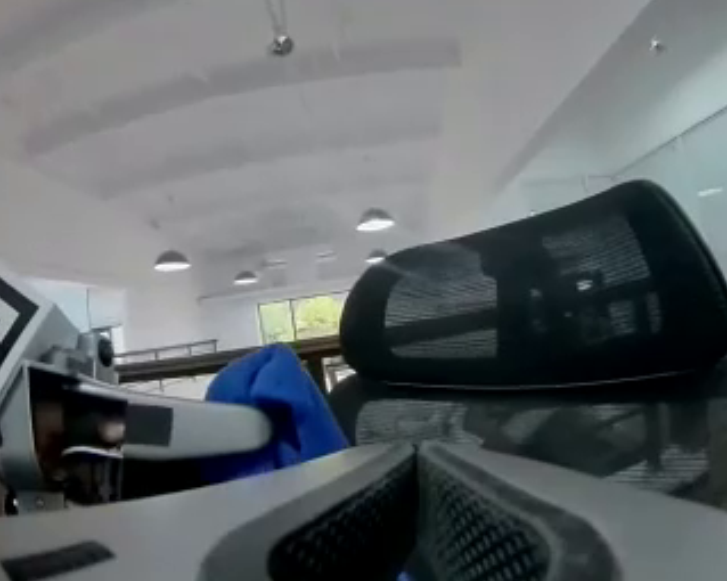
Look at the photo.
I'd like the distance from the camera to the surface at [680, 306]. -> 16 centimetres.
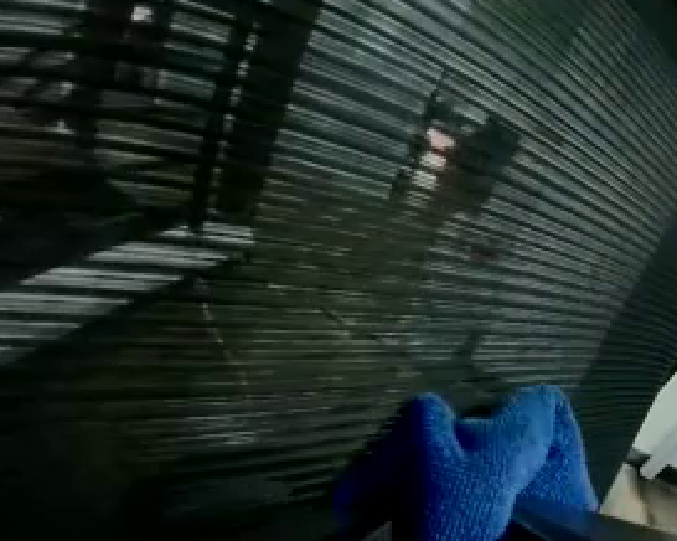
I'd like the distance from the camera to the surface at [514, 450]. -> 8 centimetres.
